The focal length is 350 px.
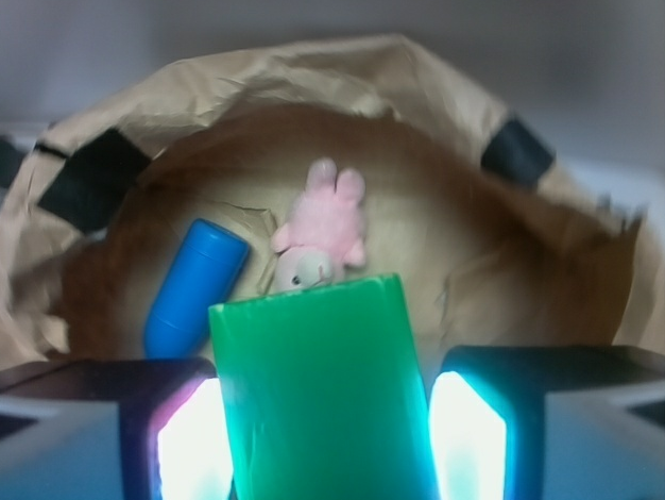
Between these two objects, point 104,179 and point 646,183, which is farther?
point 646,183

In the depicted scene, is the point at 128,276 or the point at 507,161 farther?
the point at 128,276

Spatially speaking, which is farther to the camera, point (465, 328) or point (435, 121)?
point (465, 328)

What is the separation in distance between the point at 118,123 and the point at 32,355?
9.0cm

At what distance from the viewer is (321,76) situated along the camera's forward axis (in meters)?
0.122

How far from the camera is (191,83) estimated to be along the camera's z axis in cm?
11.3

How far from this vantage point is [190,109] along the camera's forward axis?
11.3 centimetres

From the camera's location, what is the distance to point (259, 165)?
0.199m

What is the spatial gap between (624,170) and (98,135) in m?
0.258

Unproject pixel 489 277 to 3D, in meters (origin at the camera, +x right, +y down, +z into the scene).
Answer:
(0.088, 0.015, 0.197)

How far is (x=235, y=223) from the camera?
0.667 ft

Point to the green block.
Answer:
[323, 397]

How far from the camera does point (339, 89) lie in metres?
0.125

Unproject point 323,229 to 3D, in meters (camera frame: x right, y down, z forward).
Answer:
(-0.005, -0.011, 0.179)

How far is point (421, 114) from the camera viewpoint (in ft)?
0.407

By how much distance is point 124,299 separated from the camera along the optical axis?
19.9 centimetres

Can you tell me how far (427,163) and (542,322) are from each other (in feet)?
0.356

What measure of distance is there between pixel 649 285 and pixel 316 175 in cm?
13.9
